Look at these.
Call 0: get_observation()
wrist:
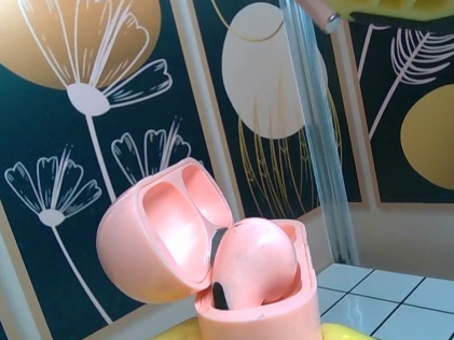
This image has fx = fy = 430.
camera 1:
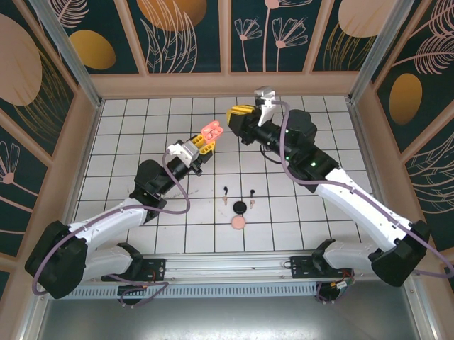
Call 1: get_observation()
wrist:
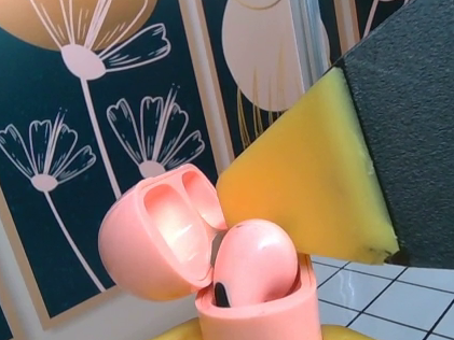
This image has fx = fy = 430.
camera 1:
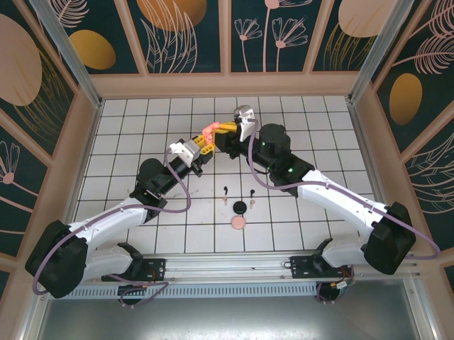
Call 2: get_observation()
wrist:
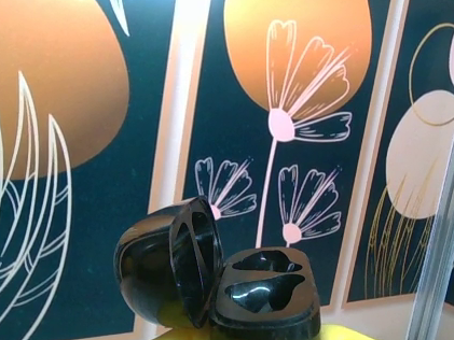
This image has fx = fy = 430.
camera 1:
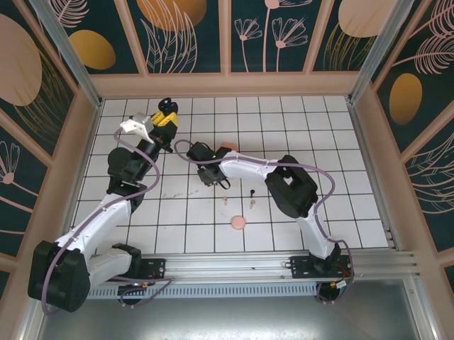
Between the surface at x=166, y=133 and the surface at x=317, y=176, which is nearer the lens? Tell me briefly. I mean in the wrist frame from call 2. The closer one is the surface at x=166, y=133.
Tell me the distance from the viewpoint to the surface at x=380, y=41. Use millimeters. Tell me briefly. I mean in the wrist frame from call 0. The camera is 736 mm from the surface at x=380, y=41.
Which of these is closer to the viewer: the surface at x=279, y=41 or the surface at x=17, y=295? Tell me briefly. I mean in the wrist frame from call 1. The surface at x=17, y=295 sits closer.
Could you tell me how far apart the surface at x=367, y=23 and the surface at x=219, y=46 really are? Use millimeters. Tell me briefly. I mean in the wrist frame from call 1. Just about 269 mm.
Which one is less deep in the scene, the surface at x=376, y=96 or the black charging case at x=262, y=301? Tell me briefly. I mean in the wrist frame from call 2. The black charging case at x=262, y=301.
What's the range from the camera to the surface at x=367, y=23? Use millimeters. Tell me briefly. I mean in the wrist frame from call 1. It's 746 mm away.
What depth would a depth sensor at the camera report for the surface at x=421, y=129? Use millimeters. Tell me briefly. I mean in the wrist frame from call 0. It's about 722 mm away.
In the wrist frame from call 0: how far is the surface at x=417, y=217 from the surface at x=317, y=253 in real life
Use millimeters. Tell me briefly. Estimated: 215 mm.
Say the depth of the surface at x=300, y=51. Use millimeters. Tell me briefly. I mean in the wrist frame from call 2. 609 mm from the camera.
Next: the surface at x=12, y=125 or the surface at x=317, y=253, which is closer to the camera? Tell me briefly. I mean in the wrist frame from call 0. Closer: the surface at x=12, y=125
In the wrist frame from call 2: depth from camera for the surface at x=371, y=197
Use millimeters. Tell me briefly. Somewhere near 736 mm.
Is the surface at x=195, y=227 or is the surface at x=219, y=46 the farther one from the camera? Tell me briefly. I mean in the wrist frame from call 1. The surface at x=219, y=46 is more distant.
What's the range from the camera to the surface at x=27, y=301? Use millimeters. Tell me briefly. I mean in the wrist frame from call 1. Estimated at 526 mm.
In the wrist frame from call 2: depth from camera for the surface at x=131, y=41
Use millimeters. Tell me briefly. It's about 497 mm away.
